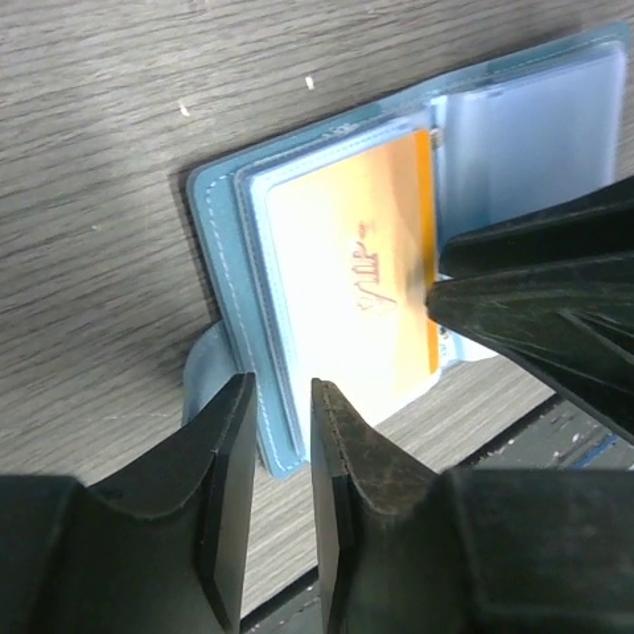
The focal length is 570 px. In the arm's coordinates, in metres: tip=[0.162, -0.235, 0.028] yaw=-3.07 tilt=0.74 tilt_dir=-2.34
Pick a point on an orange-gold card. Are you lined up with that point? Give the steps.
Orange-gold card: pixel (350, 214)
Spot straight below the gripper: (256, 372)
Gap right in the image ≈ 0.028 m
Gap up in the image ≈ 0.041 m
Image right, in the arm's axes = (cos(yaw), sin(yaw)) = (cos(-3.07), sin(-3.07)) = (-0.997, -0.072)
Image up, in the arm's axes = (-sin(yaw), cos(yaw)) = (0.072, -0.997)
Move = gap right × image right + gap up × image up = 0.028 × (-0.997, -0.072) + 0.041 × (0.072, -0.997) = (-0.025, -0.043) m
Target = tip + move = (0.162, -0.235) + (-0.025, -0.043) = (0.137, -0.278) m
Length of the move = √((-0.025)² + (-0.043)²) = 0.050 m
Lined up (within 0.02 m)? 0.050 ≥ 0.02, so no
